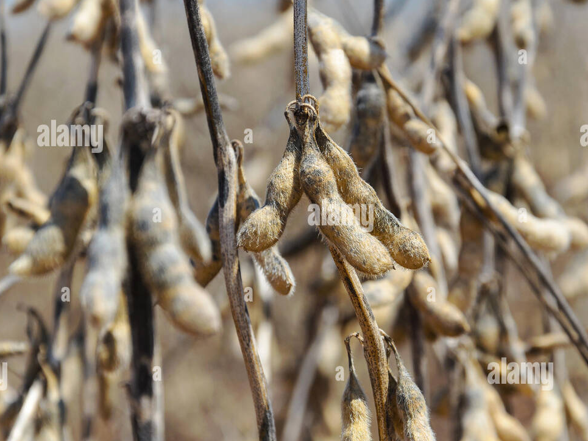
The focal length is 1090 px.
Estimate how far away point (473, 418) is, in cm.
36.0
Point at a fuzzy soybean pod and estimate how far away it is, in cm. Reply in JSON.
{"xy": [167, 256], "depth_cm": 27.7}
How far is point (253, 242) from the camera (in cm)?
22.7
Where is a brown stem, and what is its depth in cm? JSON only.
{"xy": [372, 363], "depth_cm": 25.0}
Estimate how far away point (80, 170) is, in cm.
29.8
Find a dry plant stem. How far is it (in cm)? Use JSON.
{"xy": [543, 285], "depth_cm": 34.7}
